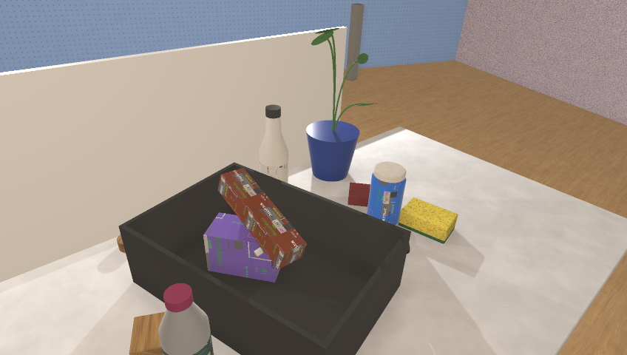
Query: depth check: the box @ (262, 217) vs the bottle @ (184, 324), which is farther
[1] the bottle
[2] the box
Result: [2]
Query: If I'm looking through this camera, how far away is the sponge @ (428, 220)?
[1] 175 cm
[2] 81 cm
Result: [2]
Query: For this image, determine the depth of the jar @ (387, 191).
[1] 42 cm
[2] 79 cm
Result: [2]
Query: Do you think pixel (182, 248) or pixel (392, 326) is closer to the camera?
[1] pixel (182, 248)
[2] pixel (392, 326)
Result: [2]
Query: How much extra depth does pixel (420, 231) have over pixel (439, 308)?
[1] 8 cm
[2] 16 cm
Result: [2]
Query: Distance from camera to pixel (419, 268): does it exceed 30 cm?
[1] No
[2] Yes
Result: [2]
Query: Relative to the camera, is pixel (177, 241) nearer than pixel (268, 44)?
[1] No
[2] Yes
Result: [2]
